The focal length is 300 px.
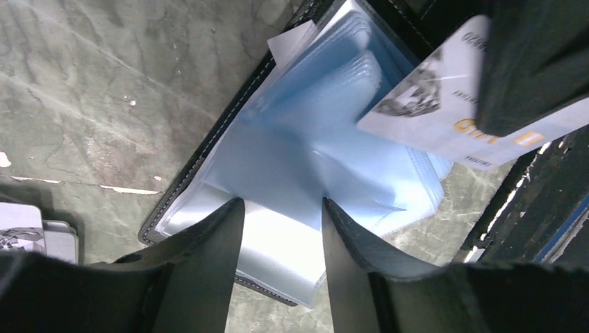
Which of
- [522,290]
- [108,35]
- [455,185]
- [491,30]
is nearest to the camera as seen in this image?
[522,290]

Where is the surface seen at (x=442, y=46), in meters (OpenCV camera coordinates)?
(0.043, -0.035, 0.085)

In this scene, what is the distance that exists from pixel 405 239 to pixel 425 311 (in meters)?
0.161

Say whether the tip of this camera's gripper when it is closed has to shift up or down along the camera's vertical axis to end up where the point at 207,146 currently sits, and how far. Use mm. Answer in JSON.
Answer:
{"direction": "up", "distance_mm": 28}

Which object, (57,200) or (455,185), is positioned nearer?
(57,200)

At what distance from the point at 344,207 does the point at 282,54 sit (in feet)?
0.241

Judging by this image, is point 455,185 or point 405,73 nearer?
point 405,73

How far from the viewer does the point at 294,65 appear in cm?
11.5

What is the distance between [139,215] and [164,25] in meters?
0.090

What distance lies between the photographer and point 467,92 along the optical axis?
0.332ft

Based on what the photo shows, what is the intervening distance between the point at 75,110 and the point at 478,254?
0.252 metres

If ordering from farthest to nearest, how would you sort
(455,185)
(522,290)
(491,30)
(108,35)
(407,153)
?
(455,185)
(407,153)
(108,35)
(491,30)
(522,290)

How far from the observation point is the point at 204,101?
0.127 meters

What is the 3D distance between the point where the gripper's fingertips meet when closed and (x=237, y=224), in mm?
25

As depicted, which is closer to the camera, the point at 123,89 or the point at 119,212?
the point at 123,89

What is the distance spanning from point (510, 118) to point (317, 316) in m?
0.177

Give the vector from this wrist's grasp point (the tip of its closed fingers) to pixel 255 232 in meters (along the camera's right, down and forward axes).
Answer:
(-0.013, 0.014, 0.001)

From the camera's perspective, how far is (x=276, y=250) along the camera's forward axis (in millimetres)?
157

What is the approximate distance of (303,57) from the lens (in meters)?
0.114

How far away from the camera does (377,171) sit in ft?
0.440

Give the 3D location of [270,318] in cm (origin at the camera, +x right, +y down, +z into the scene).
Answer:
(-1.6, 10.4, 20.7)

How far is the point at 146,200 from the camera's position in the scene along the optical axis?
0.145m

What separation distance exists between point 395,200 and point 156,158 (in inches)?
4.44

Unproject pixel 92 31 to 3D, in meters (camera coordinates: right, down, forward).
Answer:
(-0.073, -0.050, 0.108)

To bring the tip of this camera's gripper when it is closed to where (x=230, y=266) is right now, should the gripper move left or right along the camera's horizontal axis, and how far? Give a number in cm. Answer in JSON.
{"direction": "left", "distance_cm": 2.0}

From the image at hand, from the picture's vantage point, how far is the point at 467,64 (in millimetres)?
91

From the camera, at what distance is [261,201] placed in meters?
0.137
